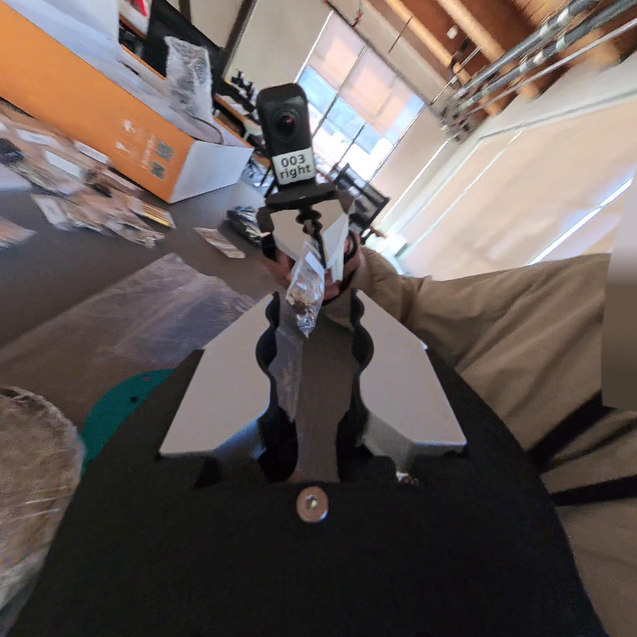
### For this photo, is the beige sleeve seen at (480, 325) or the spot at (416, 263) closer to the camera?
Should be the beige sleeve seen at (480, 325).

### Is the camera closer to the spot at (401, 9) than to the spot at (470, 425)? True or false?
false

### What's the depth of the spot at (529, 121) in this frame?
Depth: 342.5cm.

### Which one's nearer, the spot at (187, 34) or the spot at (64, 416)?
Looks like the spot at (64, 416).

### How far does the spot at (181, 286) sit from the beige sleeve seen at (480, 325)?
39.2cm or so.

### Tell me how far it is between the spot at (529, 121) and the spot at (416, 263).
~216.7cm

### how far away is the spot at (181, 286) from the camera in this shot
Close to 25.5cm.

